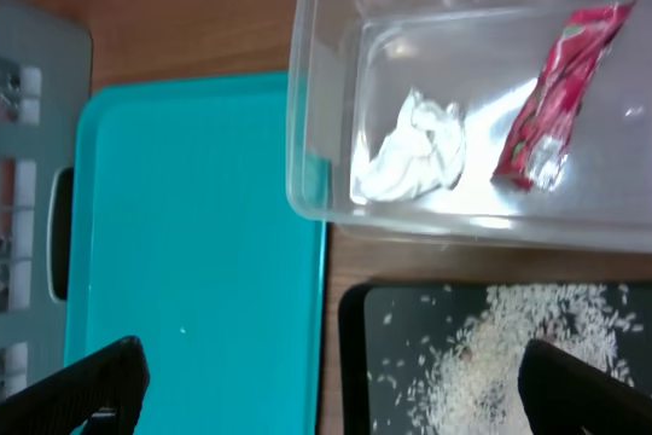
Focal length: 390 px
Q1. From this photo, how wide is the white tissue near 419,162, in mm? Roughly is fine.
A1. 61 millimeters

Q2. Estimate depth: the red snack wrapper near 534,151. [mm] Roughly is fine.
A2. 284 millimeters

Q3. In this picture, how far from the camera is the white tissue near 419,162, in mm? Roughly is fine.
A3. 284 millimeters

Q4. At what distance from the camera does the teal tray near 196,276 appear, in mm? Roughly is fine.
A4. 396 millimeters

